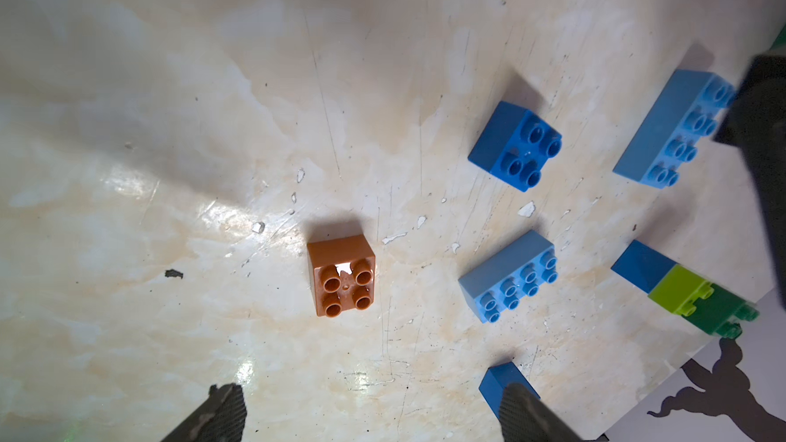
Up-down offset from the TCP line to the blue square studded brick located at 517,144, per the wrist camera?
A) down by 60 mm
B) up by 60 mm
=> B)
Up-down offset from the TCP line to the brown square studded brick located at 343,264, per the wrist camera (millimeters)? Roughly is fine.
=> Up by 12 mm
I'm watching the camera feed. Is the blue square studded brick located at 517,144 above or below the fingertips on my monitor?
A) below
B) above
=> B)
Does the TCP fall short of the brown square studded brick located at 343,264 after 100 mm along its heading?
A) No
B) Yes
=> A)
